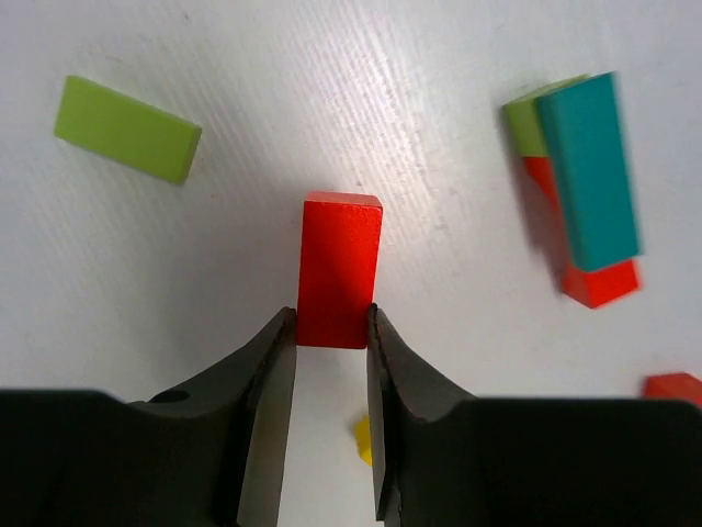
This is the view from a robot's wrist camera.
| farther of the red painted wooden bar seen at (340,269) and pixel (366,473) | pixel (366,473) |
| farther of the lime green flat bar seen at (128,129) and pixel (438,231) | pixel (438,231) |
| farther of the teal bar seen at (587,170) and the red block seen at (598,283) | red block |
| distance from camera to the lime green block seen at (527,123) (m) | 0.18 |
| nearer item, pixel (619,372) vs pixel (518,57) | pixel (518,57) |
